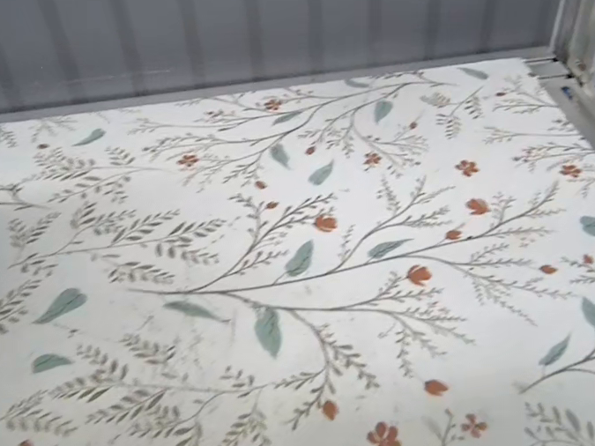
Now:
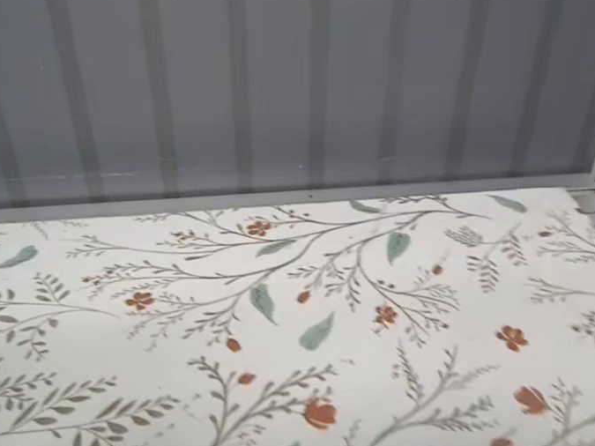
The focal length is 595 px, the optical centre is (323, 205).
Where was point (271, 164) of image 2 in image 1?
[278, 54]
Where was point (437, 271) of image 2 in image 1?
[413, 126]
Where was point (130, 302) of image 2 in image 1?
[181, 162]
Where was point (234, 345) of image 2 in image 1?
[260, 184]
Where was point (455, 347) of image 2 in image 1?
[424, 176]
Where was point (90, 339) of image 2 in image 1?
[155, 187]
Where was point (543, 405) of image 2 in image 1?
[485, 209]
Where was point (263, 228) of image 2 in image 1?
[276, 104]
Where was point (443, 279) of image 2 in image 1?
[417, 132]
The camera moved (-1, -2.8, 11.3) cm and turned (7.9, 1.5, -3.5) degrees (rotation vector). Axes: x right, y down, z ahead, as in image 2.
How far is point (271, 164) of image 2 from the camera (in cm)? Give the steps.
Same point in image 1: (278, 54)
Lens distortion: small, but non-square pixels can throw off triangulation
Estimated depth: about 46.4 cm
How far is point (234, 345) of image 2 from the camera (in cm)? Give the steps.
Same point in image 1: (260, 184)
Lens distortion: small, but non-square pixels can throw off triangulation
Estimated depth: about 32.4 cm
